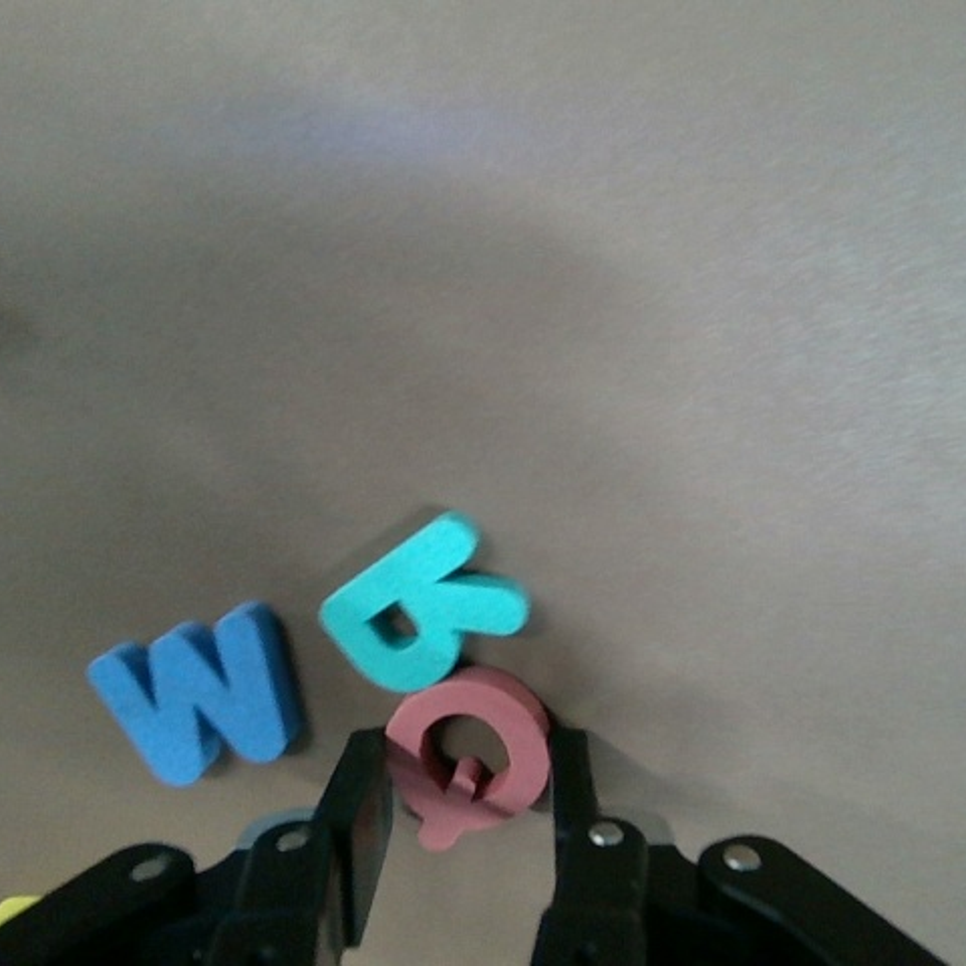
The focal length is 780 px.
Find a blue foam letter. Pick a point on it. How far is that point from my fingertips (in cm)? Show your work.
Where the fingertips would meet: at (468, 769), depth ≈ 16.4 cm
Blue foam letter: at (200, 689), depth ≈ 15.3 cm
Ahead = object depth − fingertip depth = 15.3 − 16.4 = -1.1 cm
Right of the fingertips ≈ -5.2 cm
Down from the fingertips ≈ -2.0 cm
Distance = √(ahead² + right² + down²) = √((-1.1)² + (-5.2)² + (-2.0)²) = 5.7 cm
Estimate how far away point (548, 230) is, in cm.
13.7
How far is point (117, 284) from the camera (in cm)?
14.7
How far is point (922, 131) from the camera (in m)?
0.13
